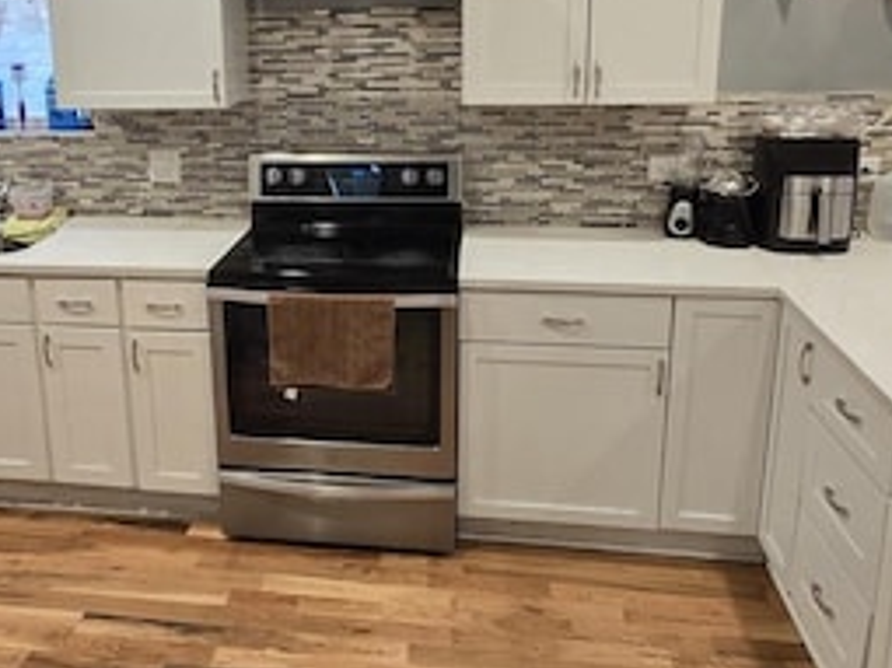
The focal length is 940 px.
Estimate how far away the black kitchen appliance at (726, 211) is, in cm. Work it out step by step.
Opposite edges: (727, 176), (727, 248)
True span ~ 21.3 cm
Span in pixels = 248 - 176 = 72 px
Distance = focal length * true span / span in pixels = 940 * 21.3 / 72 = 278.1 cm
